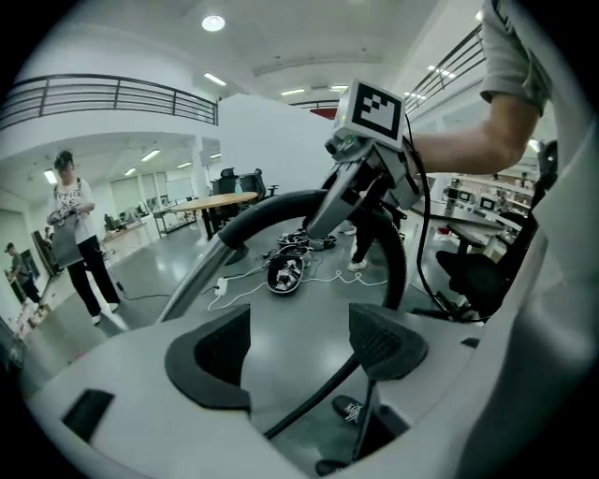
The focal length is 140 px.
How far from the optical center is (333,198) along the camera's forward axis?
14.6cm

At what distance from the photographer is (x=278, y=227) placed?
8.908 ft

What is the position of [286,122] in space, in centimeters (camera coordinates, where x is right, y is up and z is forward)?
(-33.4, 306.7, 316.2)

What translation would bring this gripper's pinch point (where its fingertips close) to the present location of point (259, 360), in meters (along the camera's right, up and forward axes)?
(-0.244, -0.687, 0.554)

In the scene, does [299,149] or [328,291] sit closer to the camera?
[328,291]

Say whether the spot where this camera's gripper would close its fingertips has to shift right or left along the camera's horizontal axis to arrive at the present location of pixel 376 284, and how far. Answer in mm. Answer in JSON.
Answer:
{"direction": "right", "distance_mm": 731}

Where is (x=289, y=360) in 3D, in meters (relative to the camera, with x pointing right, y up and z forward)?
(-0.057, -0.730, 0.671)

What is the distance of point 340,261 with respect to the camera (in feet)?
5.305

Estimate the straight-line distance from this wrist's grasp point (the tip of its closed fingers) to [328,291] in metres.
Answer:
1.186

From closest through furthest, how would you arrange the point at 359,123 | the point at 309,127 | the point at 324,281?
the point at 359,123, the point at 324,281, the point at 309,127

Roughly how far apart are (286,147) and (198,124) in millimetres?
2699

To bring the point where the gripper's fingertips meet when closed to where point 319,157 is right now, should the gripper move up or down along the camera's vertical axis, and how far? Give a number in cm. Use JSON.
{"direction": "up", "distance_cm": 215.4}

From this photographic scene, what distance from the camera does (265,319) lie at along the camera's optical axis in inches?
37.07

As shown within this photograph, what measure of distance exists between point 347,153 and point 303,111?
4.284 metres

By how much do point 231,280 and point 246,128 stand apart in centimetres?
421.5

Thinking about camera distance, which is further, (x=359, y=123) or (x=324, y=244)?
(x=324, y=244)

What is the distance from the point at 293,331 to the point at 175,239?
3050 millimetres

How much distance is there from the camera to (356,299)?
3.536 ft

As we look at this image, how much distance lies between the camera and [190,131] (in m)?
2.700

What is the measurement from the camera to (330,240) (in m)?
1.883

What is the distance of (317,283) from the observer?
4.266ft

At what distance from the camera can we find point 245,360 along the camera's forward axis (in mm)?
655

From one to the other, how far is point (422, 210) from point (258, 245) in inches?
76.16

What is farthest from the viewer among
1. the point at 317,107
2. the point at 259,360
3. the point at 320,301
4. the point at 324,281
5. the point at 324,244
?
the point at 317,107

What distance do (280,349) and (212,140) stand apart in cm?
543.3

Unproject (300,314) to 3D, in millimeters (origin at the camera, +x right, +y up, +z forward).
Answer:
(11, -587, 978)

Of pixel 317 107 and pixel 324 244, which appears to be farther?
pixel 317 107
